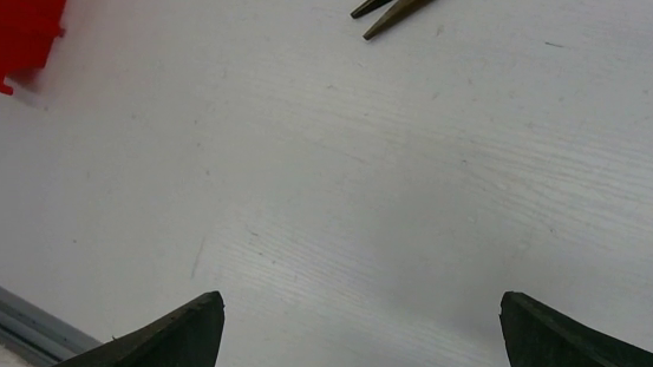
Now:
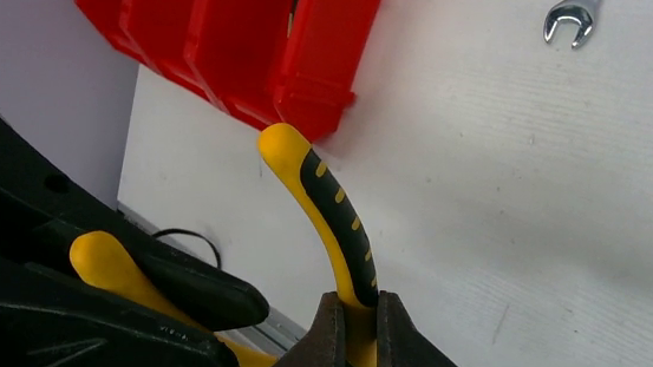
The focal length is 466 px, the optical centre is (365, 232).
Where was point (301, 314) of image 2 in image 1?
[6, 273]
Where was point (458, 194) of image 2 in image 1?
[161, 129]
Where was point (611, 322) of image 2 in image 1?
[288, 241]
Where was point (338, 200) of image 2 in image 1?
moved
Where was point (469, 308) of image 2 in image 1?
[171, 244]
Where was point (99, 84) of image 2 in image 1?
out of view
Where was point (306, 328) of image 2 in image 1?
[11, 288]
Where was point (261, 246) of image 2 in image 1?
out of view
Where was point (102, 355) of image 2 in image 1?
moved
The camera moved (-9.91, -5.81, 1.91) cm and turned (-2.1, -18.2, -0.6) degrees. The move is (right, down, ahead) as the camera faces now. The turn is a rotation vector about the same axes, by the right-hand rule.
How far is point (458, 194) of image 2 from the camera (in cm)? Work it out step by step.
Match in image 1: (161, 129)
Lens distortion: small
Corrected for the turn = (161, 129) rotated by (2.1, 18.2, 0.6) degrees = (321, 119)
Shift in x = 321 - 458 = -137 px
Pixels from centre = 321 - 365 = -44 px
Depth = (focal length * move right - pixels from centre * move ahead) / shift = (466 * (-9.91) - (-44) * 1.91) / (-137) = (-4618.06 - (-84.04)) / (-137) = -4534.02 / (-137) = 33.1 cm
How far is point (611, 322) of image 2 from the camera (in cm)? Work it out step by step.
Match in image 1: (288, 241)
Lens distortion: small
Corrected for the turn = (288, 241) rotated by (2.1, 18.2, 0.6) degrees = (437, 224)
Shift in x = 437 - 611 = -174 px
Pixels from centre = 437 - 365 = 72 px
Depth = (focal length * move right - pixels from centre * move ahead) / shift = (466 * (-9.91) - 72 * 1.91) / (-174) = (-4618.06 - 137.52) / (-174) = -4755.58 / (-174) = 27.3 cm
